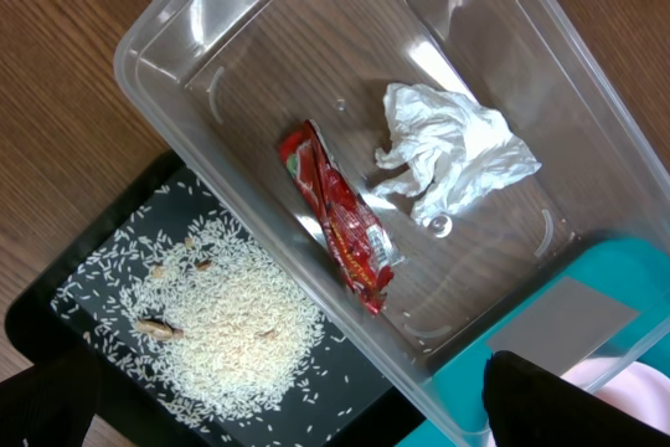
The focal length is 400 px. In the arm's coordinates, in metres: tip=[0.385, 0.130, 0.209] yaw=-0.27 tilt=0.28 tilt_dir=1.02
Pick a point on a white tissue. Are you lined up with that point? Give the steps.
White tissue: pixel (464, 155)
Spot straight below the gripper: (275, 247)
Gap right in the image ≈ 0.117 m
Gap up in the image ≈ 0.049 m
Image right, in the arm's axes = (cos(yaw), sin(yaw)) = (cos(-0.27), sin(-0.27)) = (0.964, -0.267)
Image up, in the arm's axes = (-sin(yaw), cos(yaw)) = (0.267, 0.964)
Move = gap right · image right + gap up · image up = 0.117 · (0.964, -0.267) + 0.049 · (0.267, 0.964) = (0.126, 0.016) m
Target = tip + move = (0.385, 0.130) + (0.126, 0.016) = (0.511, 0.146) m
Length of the move = √(0.126² + 0.016²) = 0.127 m
Lined up (within 0.02 m)? 0.127 ≥ 0.02, so no
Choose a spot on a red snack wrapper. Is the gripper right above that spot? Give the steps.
Red snack wrapper: pixel (362, 250)
Spot straight below the gripper: (275, 247)
Gap right in the image ≈ 0.064 m
Gap up in the image ≈ -0.018 m
Image right, in the arm's axes = (cos(yaw), sin(yaw)) = (cos(-0.27), sin(-0.27)) = (0.964, -0.267)
Image up, in the arm's axes = (-sin(yaw), cos(yaw)) = (0.267, 0.964)
Move = gap right · image right + gap up · image up = 0.064 · (0.964, -0.267) + (-0.018) · (0.267, 0.964) = (0.057, -0.034) m
Target = tip + move = (0.385, 0.130) + (0.057, -0.034) = (0.442, 0.096) m
Length of the move = √(0.057² + (-0.034)²) = 0.066 m
Lined up (within 0.02 m)? 0.066 ≥ 0.02, so no
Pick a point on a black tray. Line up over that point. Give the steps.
Black tray: pixel (42, 335)
Spot straight below the gripper: (275, 247)
Gap right in the image ≈ -0.168 m
Gap up in the image ≈ -0.086 m
Image right, in the arm's axes = (cos(yaw), sin(yaw)) = (cos(-0.27), sin(-0.27)) = (0.964, -0.267)
Image up, in the arm's axes = (-sin(yaw), cos(yaw)) = (0.267, 0.964)
Move = gap right · image right + gap up · image up = -0.168 · (0.964, -0.267) + (-0.086) · (0.267, 0.964) = (-0.185, -0.038) m
Target = tip + move = (0.385, 0.130) + (-0.185, -0.038) = (0.200, 0.092) m
Length of the move = √((-0.185)² + (-0.038)²) = 0.189 m
Lined up before the move (within 0.02 m)? 0.189 ≥ 0.02, so no
